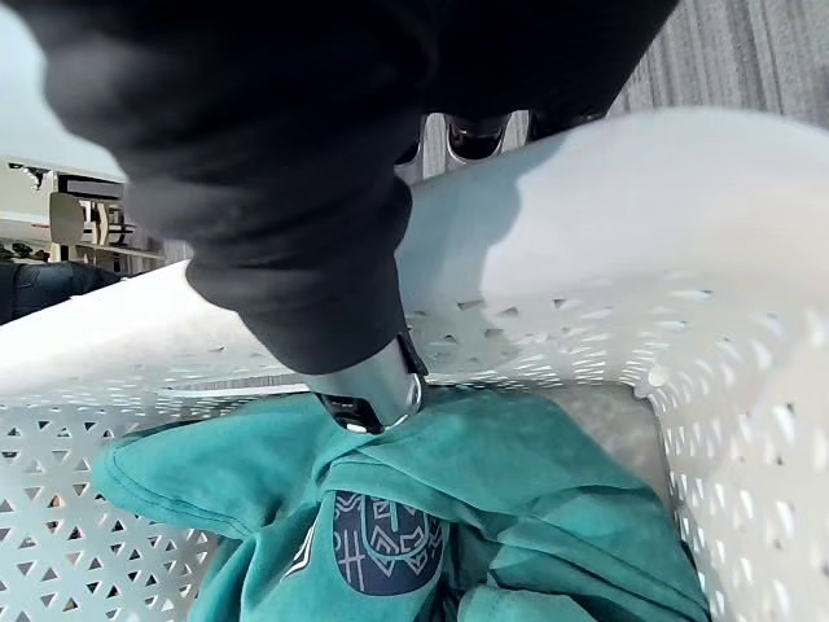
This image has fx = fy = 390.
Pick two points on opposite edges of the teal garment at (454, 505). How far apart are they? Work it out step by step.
Actual size ~ 25.2 cm
Opposite edges: (119, 505), (661, 505)
Size in the image = 661 - 119 = 542 px
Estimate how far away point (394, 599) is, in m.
0.144
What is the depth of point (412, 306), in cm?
7.8
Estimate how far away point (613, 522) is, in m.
0.152
